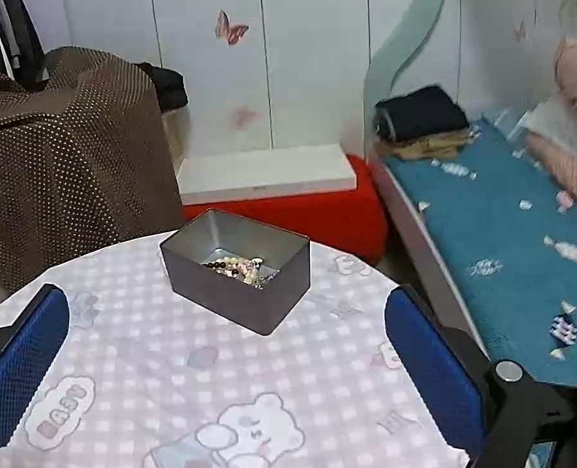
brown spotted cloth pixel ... <54, 158>
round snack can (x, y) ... round snack can not found
